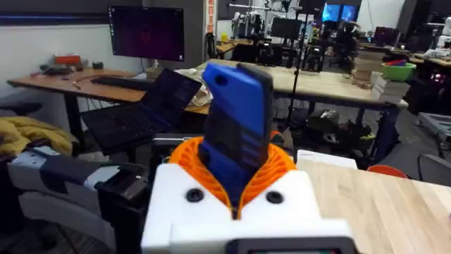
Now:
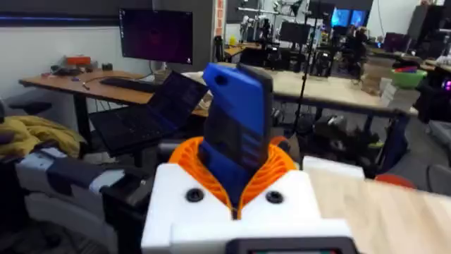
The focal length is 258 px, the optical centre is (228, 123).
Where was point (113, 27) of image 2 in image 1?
[103, 25]
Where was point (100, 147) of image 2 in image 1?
[93, 147]
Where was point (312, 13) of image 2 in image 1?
[303, 8]
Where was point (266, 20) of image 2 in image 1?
[257, 16]
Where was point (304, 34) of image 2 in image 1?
[295, 30]
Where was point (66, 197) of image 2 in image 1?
[61, 194]
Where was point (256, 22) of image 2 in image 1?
[248, 19]
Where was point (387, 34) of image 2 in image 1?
[377, 28]
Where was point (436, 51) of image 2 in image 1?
[425, 44]
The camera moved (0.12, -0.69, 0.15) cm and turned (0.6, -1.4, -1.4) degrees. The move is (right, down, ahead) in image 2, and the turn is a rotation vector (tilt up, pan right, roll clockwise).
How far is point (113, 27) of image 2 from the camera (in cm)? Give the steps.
Same point in image 1: (103, 25)
Lens distortion: small
With the camera's turn undone = (103, 25) rotated by (-0.6, 1.4, 1.4) degrees = (114, 26)
Shift in x = 114 − 113 = 1 px, too small to triangulate
Estimated depth ≈ 225.2 cm
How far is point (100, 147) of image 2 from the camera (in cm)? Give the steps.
Same point in image 1: (93, 147)
Lens distortion: small
With the camera's turn undone = (93, 147) rotated by (-0.6, 1.4, 1.4) degrees = (100, 146)
Shift in y = 146 − 147 = -1 px, too small to triangulate
Estimated depth ≈ 207.6 cm
